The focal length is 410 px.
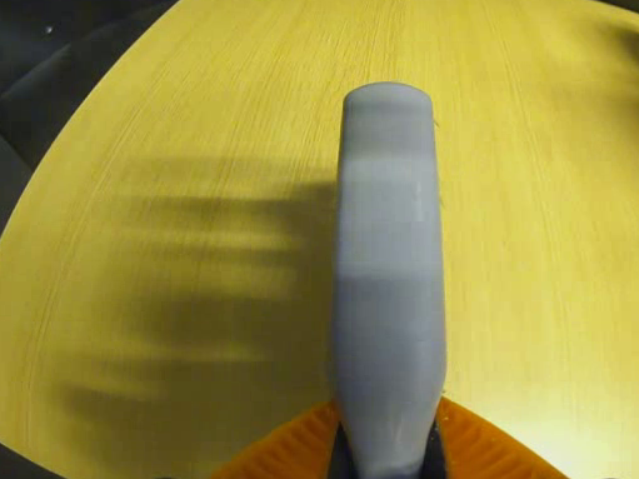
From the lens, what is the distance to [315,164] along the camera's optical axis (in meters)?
0.276

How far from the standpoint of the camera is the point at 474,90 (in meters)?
0.307

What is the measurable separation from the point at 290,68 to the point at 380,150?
10.11 inches

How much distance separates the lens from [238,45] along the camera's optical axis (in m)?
0.369

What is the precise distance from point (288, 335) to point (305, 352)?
0.014m

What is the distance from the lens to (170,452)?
186 mm

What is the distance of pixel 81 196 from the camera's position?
0.283 meters

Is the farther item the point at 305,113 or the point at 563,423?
the point at 305,113

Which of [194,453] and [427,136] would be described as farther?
[194,453]

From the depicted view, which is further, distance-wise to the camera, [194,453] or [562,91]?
[562,91]

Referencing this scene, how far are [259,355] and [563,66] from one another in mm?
410

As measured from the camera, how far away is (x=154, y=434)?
192 millimetres

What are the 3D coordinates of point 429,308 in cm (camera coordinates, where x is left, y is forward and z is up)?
(-3.1, 11.1, -2.3)

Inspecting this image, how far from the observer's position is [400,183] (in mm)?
126

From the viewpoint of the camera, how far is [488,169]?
262 mm

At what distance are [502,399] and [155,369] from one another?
196mm

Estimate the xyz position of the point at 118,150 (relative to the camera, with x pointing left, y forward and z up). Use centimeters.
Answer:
(17.5, 30.5, 8.1)

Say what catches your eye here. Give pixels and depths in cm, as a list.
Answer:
- small broom (387, 250): 11.8 cm
